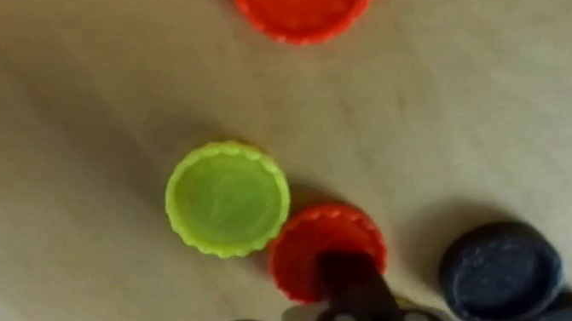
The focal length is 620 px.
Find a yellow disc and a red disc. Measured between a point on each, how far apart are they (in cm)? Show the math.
Yellow disc: pixel (227, 200), depth ≈ 15.9 cm
Red disc: pixel (296, 255), depth ≈ 16.6 cm
Offset across the image ≈ 2.3 cm
Depth offset = 16.6 − 15.9 = 0.7 cm
Straight-line distance = √(offset across the image² + depth offset²) = √(2.3² + 0.7²) = 2.4 cm
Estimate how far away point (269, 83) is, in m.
0.150
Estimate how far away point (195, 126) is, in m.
0.156
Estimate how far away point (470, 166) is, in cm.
15.8
